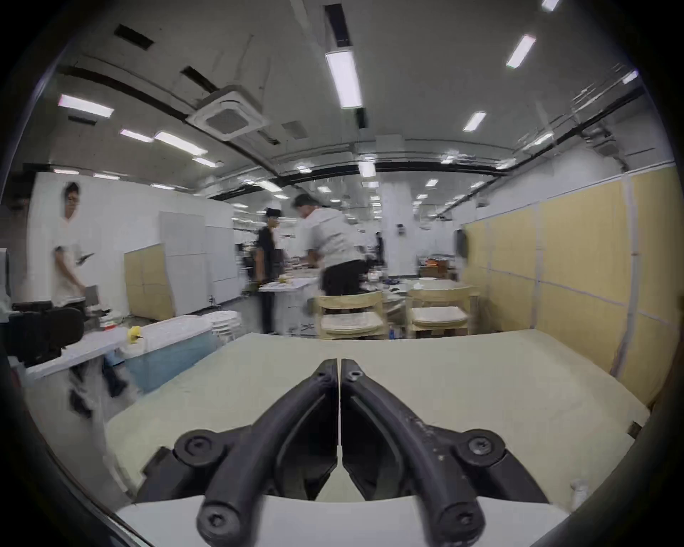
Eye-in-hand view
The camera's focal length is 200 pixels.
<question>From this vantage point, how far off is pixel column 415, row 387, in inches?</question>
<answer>About 27.0 inches.</answer>
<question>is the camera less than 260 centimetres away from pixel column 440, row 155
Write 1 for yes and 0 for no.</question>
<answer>0</answer>
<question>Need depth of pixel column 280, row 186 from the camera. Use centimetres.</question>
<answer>About 652.2 centimetres.</answer>
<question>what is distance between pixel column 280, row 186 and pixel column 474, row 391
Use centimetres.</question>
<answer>About 743.1 centimetres.</answer>
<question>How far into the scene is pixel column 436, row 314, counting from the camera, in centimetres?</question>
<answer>About 162.1 centimetres.</answer>
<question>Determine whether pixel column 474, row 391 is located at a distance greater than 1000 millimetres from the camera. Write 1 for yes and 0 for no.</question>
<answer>0</answer>
